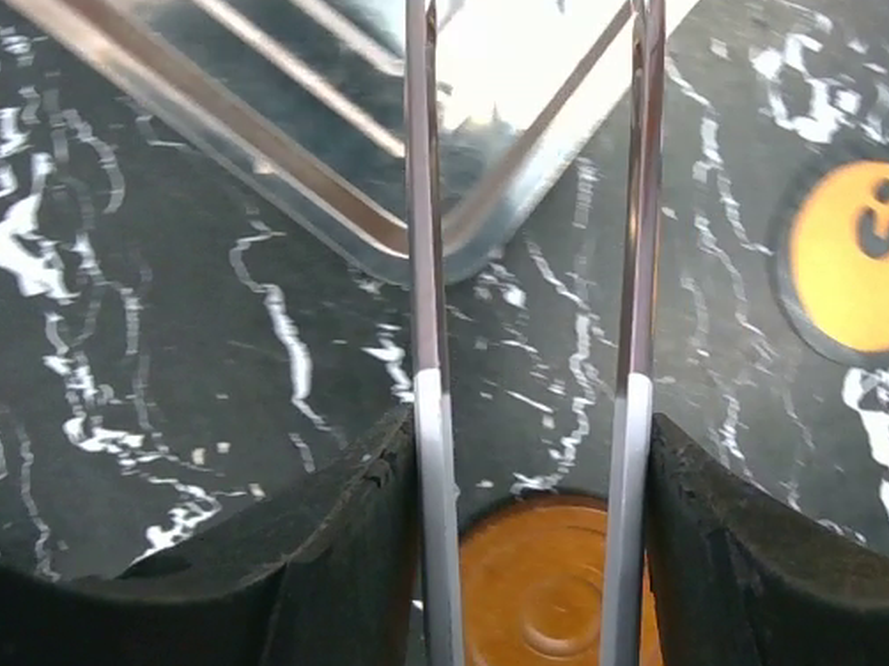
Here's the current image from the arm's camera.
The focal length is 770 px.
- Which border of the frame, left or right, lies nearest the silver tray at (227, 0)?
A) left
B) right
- A
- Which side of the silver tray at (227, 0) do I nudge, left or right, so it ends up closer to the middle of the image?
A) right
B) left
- B
